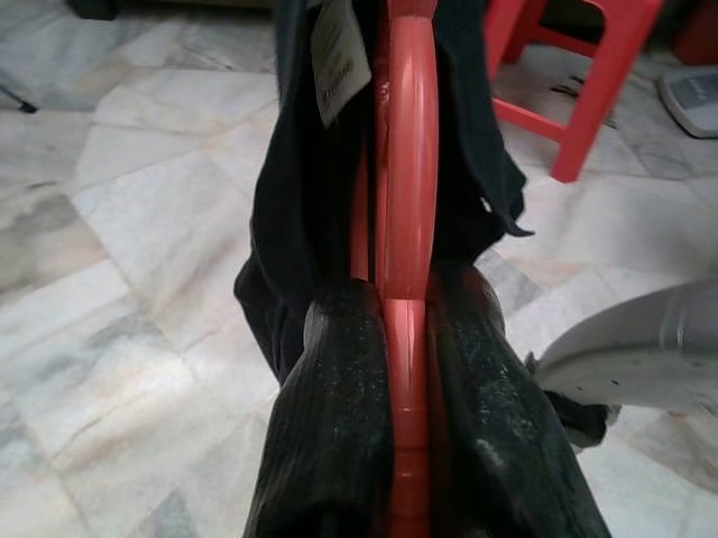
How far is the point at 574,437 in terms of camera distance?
0.450 m

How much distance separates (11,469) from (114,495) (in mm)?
196

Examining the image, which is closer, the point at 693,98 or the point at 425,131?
the point at 425,131

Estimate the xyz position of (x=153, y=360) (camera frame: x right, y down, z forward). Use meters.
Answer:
(-0.403, 0.177, 0.861)

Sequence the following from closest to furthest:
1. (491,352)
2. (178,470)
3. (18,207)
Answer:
(491,352)
(178,470)
(18,207)

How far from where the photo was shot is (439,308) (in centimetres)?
7.6

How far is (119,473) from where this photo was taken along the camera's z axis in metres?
0.767

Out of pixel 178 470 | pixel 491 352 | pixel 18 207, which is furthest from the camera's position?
pixel 18 207

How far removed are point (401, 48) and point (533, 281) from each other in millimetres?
925

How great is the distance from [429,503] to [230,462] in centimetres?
80.0

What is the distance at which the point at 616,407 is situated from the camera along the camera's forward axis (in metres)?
0.429

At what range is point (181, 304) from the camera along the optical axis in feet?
3.003

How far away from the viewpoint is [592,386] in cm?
39.9

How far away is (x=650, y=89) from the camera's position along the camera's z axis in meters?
1.195

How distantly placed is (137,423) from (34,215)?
0.579 metres

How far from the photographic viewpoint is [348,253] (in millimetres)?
119

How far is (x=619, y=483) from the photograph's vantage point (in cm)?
76.8

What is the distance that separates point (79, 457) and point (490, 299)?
0.931m

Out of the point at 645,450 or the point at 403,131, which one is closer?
the point at 403,131

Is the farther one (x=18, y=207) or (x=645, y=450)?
(x=18, y=207)

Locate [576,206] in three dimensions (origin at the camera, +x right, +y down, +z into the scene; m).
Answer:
(0.485, -0.141, 1.022)

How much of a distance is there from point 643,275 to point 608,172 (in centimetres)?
27.7

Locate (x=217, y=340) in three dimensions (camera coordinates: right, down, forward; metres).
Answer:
(-0.285, 0.140, 0.877)
